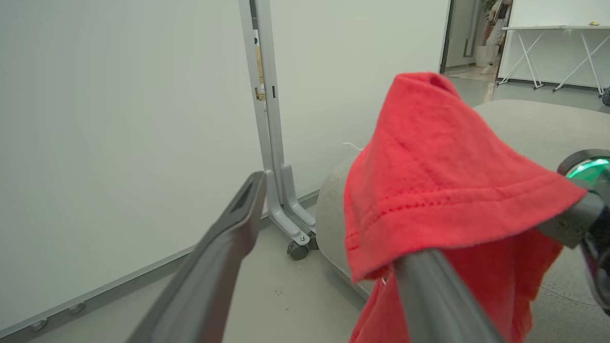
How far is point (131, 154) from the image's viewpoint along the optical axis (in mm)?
590

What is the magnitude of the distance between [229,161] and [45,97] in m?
0.41

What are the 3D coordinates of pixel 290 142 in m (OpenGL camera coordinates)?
(-0.049, 0.098, -0.849)

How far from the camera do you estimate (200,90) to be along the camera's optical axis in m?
0.63

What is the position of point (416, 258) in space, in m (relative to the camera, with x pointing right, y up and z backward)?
(0.032, -0.025, -0.072)

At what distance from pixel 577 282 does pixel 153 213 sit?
82.7cm

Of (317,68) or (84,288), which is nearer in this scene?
(84,288)

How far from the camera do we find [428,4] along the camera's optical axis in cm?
104.2

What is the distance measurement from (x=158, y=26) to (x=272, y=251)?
2.227 feet

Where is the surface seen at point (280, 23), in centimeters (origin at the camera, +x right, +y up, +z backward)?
(-6.7, 41.6, -69.6)

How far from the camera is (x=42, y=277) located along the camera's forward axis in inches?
21.83

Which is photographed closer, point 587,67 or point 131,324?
point 131,324

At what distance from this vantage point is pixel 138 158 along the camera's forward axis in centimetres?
60.2

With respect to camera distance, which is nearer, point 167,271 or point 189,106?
point 189,106

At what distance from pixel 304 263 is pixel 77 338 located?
60.0 cm

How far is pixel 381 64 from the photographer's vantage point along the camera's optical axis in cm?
99.1

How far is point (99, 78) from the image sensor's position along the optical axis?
508 mm

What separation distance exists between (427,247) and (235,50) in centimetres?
70.6

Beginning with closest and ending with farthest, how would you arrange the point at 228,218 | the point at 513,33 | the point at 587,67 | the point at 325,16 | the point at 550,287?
the point at 228,218 → the point at 550,287 → the point at 325,16 → the point at 587,67 → the point at 513,33

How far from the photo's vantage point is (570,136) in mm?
617

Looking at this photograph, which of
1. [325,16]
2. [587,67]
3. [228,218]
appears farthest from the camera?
[587,67]

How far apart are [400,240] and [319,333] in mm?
622

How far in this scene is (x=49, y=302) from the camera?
580mm
